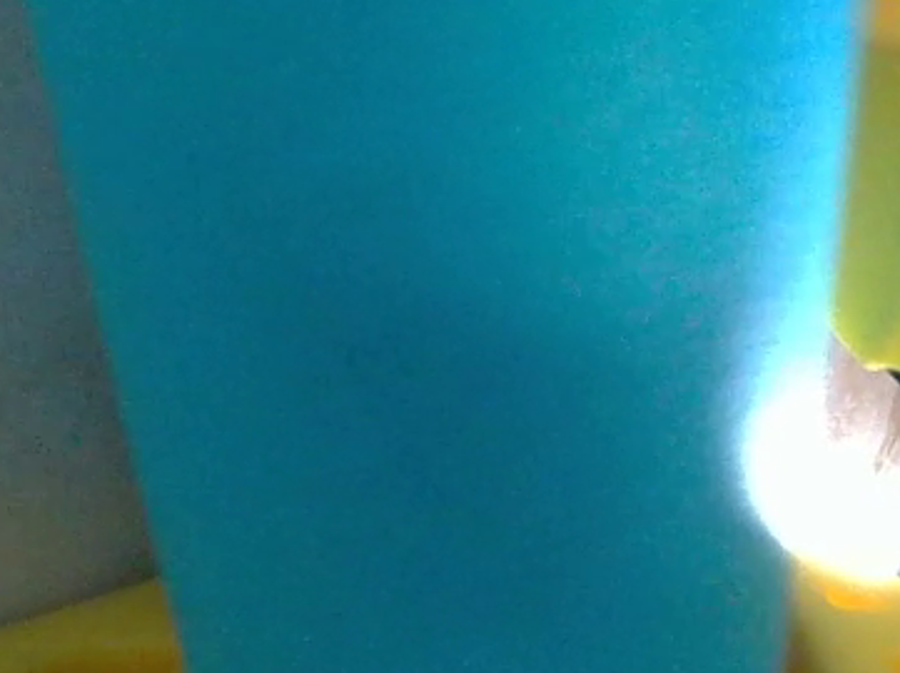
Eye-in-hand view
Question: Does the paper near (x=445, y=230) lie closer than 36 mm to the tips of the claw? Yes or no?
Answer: no

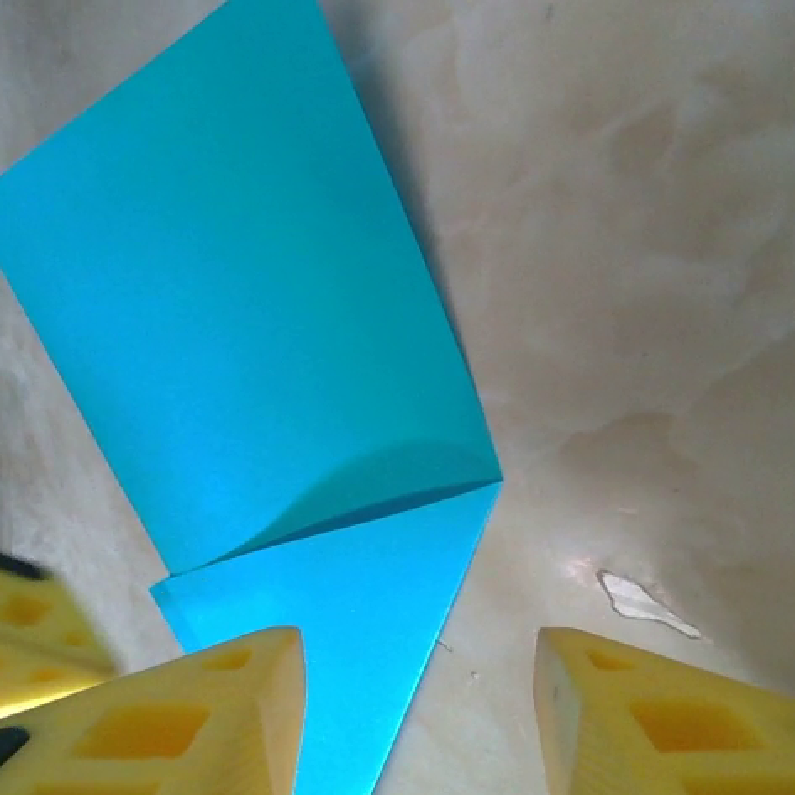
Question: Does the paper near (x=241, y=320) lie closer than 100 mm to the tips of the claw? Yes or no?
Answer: yes

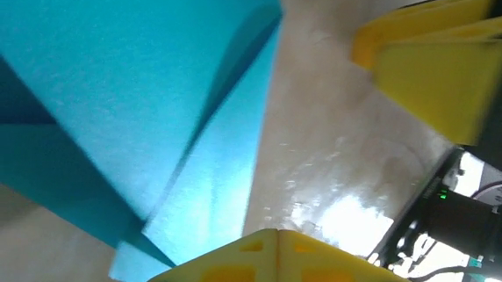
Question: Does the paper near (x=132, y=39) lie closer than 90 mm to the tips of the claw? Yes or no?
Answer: yes

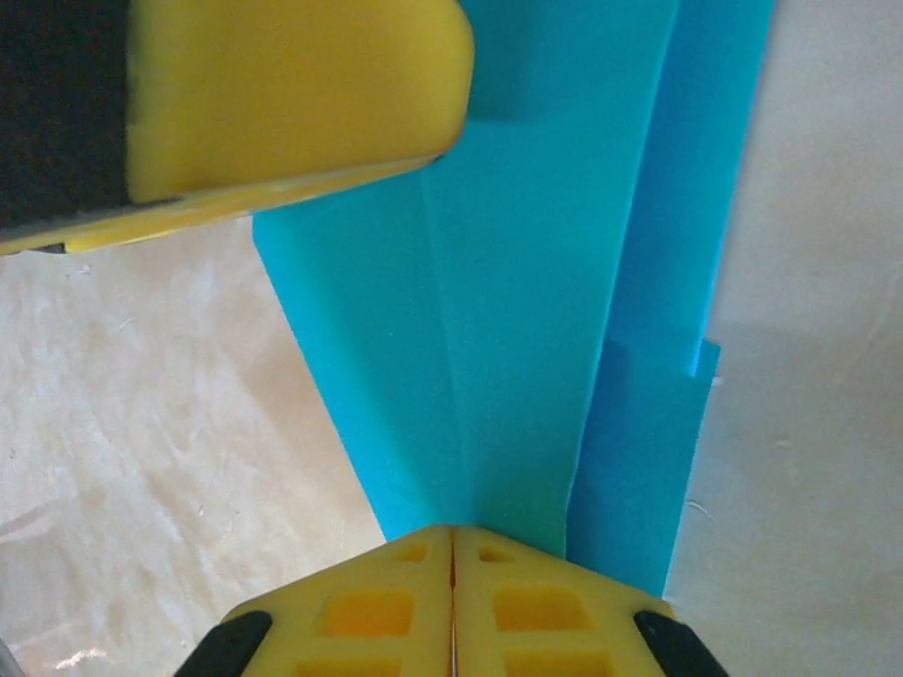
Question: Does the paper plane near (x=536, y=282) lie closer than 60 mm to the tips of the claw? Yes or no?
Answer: yes

